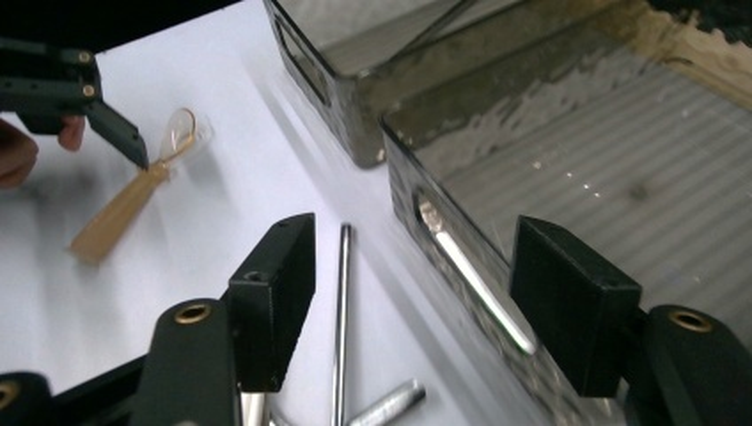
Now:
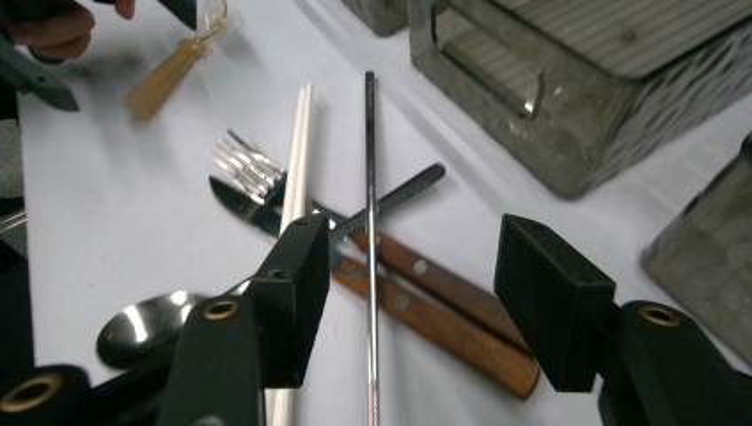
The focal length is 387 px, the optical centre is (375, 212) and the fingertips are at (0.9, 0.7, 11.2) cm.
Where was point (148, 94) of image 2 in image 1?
[97, 239]
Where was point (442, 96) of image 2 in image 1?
[426, 262]
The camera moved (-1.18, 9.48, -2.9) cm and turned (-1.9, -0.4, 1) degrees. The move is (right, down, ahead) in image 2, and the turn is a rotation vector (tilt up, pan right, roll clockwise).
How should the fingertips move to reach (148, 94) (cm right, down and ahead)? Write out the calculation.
In image 1: (97, 239)
Lens distortion: small
With the camera's turn undone = (97, 239) rotated by (1.9, 0.4, -1) degrees = (102, 231)
Disparity in y = 231 − 94 = 137 px
Pixels from centre = 231 − 212 = 19 px
Depth = (focal length × move down − pixels from centre × move ahead) ÷ disparity = (387 × 9.48 − 19 × (-2.9)) ÷ 137 = (3668.76 − (-55.1)) ÷ 137 = 3723.86 ÷ 137 = 27.2 cm
Right of the camera ≈ -16.1 cm
Down from the camera ≈ -8.4 cm
From the fingertips = (right, down, depth) − fingertips = (-16.1, -8.4, 27.2) − (0.9, 0.7, 11.2) = (-17.0, -9.1, 16.0) cm
Between the fingers? no
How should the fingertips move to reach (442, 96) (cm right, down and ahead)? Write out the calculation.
In image 1: (426, 262)
Lens distortion: small
With the camera's turn undone = (426, 262) rotated by (1.9, 0.4, -1) degrees = (429, 248)
Disparity in y = 248 − 96 = 152 px
Pixels from centre = 248 − 212 = 36 px
Depth = (focal length × move down − pixels from centre × move ahead) ÷ disparity = (387 × 9.48 − 36 × (-2.9)) ÷ 152 = (3668.76 − (-104.4)) ÷ 152 = 3773.16 ÷ 152 = 24.8 cm
Right of the camera = (x − centre x) × depth ÷ focal length = (442 − 375) × 24.8 ÷ 387 = 4.3 cm
Down from the camera = (y − centre y) × depth ÷ focal length = (96 − 212) × 24.8 ÷ 387 = -7.4 cm
From the fingertips = (right, down, depth) − fingertips = (4.3, -7.4, 24.8) − (0.9, 0.7, 11.2) = (3.4, -8.1, 13.6) cm
Between the fingers? no
